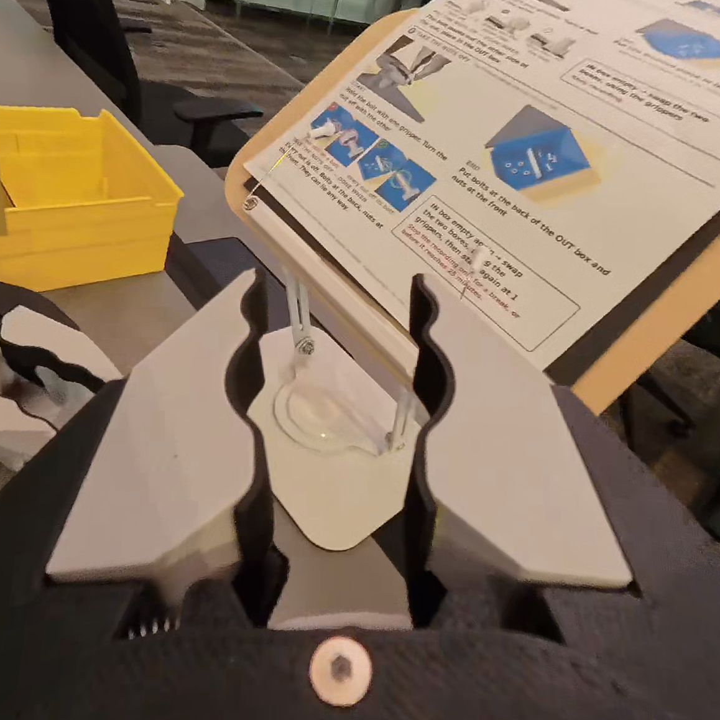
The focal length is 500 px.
Query: Work out how far the instruction stand seen at (549, 143) is from the camera's viewpoint. Answer in inches. No need to be exact. Tell me briefly.
Result: Close to 13 inches.
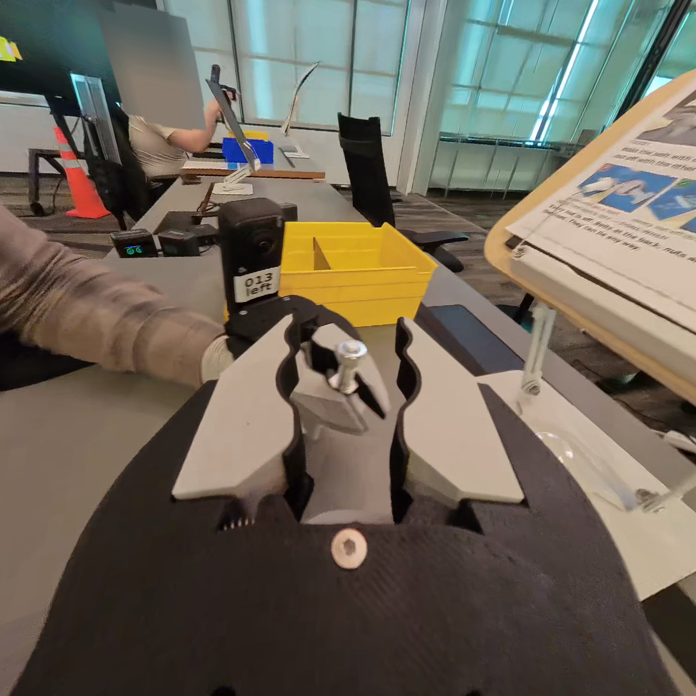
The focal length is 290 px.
Query: Work out how far the yellow divided bin seen at (357, 286) is from the camera's viewpoint. Answer in inches. No need to be exact. Tell me briefly.
Result: Close to 16 inches.
